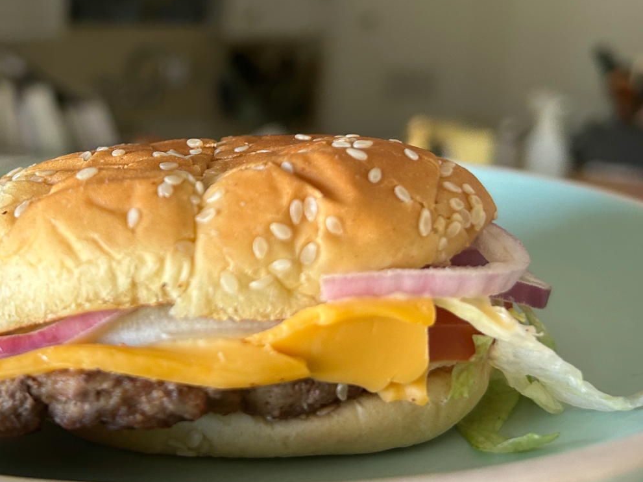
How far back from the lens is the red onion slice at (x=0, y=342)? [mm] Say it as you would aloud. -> One hundred ninety-two millimetres.
